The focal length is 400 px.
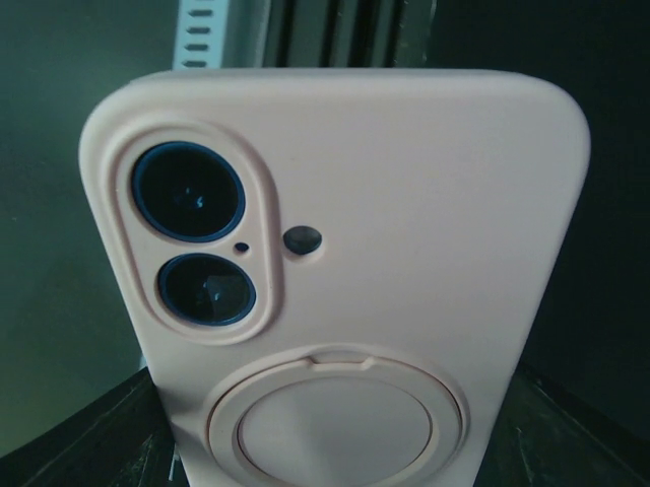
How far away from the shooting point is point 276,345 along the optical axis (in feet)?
0.225

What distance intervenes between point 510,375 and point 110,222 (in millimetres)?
76

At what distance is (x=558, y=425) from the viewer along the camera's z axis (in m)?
0.064

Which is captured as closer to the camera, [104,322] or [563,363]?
[563,363]

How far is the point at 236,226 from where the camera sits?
0.201ft

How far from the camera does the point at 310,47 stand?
24.2 centimetres

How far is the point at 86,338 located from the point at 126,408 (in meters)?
0.301

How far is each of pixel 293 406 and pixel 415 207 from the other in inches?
1.71

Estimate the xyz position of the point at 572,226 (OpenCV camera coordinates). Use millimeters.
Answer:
(128, -9, 201)

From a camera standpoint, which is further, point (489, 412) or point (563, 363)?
point (563, 363)

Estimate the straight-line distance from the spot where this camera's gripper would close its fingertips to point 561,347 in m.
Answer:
0.167

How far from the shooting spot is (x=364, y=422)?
7.8cm

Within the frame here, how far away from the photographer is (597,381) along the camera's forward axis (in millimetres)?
202

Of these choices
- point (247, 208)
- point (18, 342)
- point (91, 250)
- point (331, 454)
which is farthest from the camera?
point (18, 342)

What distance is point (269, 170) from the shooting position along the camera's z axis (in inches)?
2.28

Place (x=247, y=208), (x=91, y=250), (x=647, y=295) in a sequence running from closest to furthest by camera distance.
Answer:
1. (x=247, y=208)
2. (x=647, y=295)
3. (x=91, y=250)

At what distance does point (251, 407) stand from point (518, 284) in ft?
0.172

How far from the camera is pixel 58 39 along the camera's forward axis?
1.021ft

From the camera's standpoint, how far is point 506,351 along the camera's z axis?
2.88 inches

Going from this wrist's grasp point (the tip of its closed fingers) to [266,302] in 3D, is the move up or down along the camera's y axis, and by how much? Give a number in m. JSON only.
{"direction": "up", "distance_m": 0.024}

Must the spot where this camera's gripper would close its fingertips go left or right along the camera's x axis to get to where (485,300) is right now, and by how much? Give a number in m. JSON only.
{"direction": "right", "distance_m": 0.025}

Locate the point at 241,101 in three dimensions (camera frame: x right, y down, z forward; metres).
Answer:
(-0.011, -0.020, 0.054)

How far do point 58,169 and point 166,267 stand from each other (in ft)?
1.063

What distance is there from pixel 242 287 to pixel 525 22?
0.717ft

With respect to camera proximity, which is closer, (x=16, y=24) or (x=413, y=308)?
(x=413, y=308)

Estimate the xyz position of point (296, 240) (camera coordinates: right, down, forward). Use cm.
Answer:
(-0.4, -0.1, 6.2)

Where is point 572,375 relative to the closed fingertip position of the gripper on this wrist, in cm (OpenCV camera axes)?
(12.9, 3.5, 11.0)
